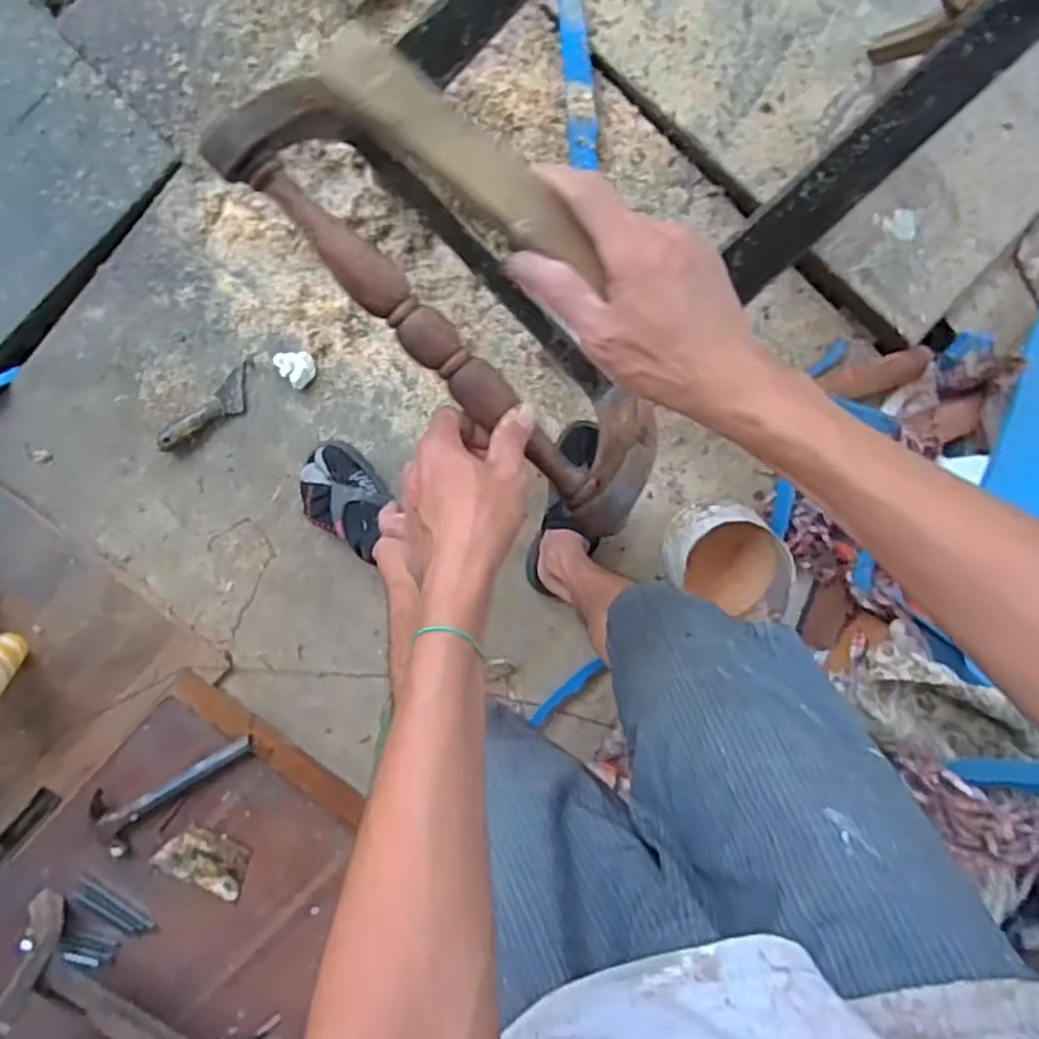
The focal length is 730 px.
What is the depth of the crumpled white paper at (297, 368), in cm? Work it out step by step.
Edges: (273, 365), (316, 366)
True size ≈ 6.2 cm
Size in the image = √((316 - 273)² + (366 - 365)²) = 43 px
Depth = focal length × true size / size in the image = 730 × 6.2 / 43 = 105.3 cm
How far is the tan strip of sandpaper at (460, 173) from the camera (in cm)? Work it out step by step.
Edges: (327, 45), (604, 284)
True size ≈ 17.2 cm
Size in the image = √((604 - 327)² + (284 - 45)²) = 366 px
Depth = focal length × true size / size in the image = 730 × 17.2 / 366 = 34.3 cm
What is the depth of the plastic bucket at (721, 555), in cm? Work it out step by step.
Edges: (664, 565), (794, 565)
True size ≈ 18.3 cm
Size in the image = 794 - 664 = 130 px
Depth = focal length × true size / size in the image = 730 × 18.3 / 130 = 102.8 cm
